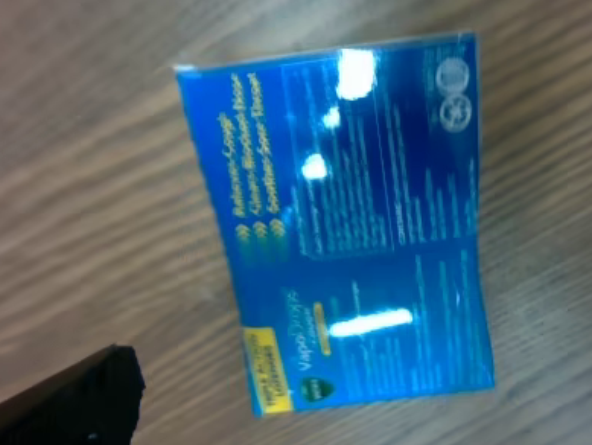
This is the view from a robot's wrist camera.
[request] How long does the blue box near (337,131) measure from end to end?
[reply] 10.7 centimetres.
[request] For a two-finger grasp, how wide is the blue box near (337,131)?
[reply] 7.2 centimetres.
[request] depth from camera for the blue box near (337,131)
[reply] 13.4 centimetres.
